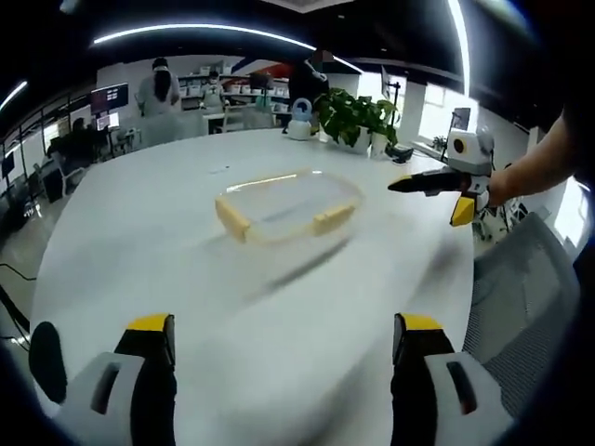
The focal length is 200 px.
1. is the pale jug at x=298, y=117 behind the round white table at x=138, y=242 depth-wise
Yes
